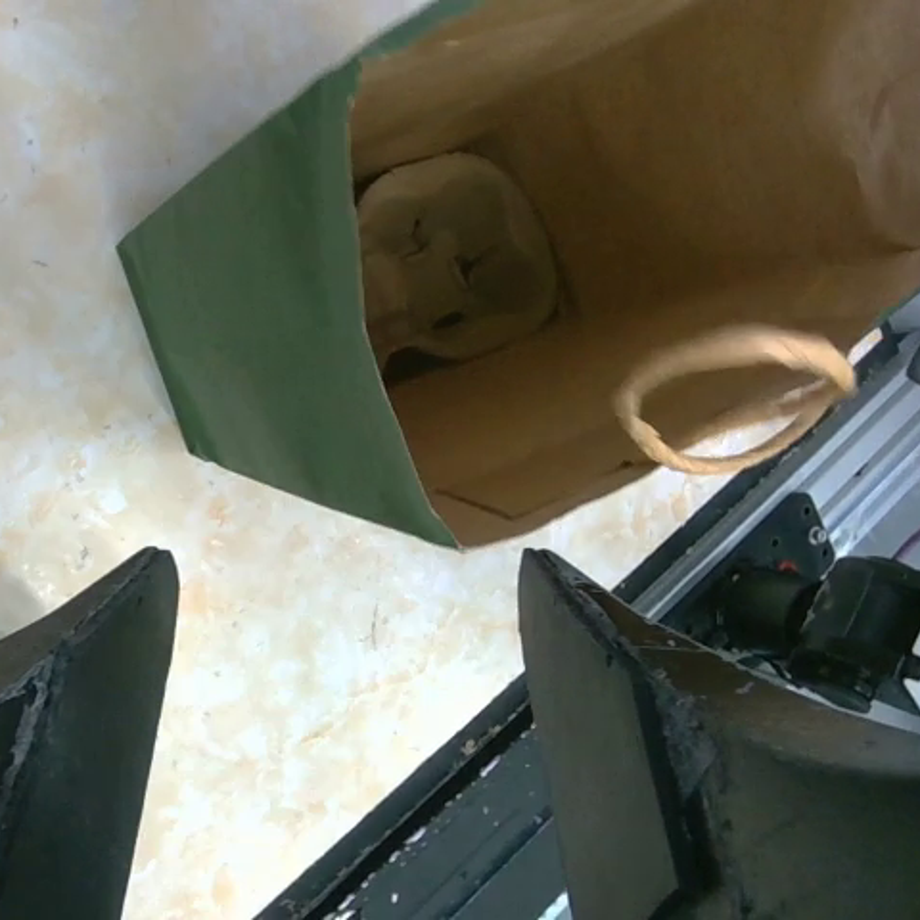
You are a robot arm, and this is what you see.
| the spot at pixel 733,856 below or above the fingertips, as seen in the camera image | below |
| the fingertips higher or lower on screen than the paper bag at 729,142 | lower |
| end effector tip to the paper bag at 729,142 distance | 0.269 m |
